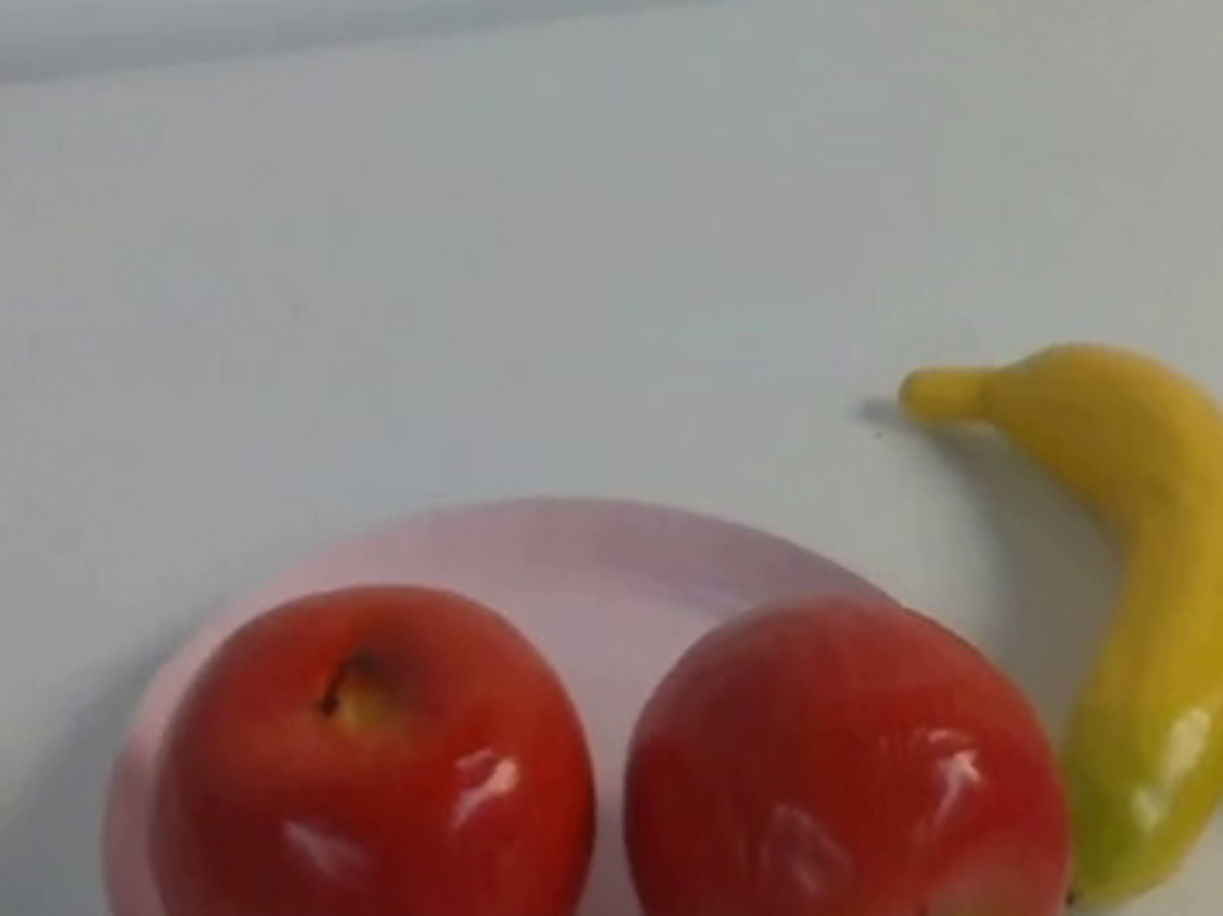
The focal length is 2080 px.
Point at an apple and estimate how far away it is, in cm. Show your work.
Location: (374, 769)
Edges: (150, 815), (592, 815)
Apparent span = 592 - 150 = 442 px
True span: about 7.6 cm
Distance from the camera = focal length * true span / apparent span = 2080 * 7.6 / 442 = 35.8 cm
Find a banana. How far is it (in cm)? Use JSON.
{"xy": [1134, 440], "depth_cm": 50.8}
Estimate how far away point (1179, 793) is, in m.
0.42
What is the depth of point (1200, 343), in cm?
59.4
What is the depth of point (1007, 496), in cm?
53.5
